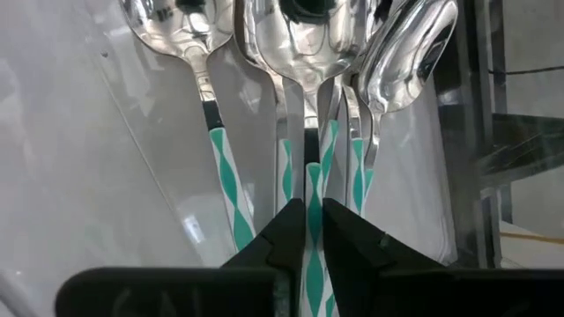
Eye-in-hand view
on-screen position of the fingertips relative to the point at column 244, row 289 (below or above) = Above.
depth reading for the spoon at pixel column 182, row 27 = 4 inches.
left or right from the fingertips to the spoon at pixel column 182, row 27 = Left.
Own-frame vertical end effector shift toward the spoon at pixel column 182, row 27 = Up.
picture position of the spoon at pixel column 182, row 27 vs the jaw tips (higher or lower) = Higher.
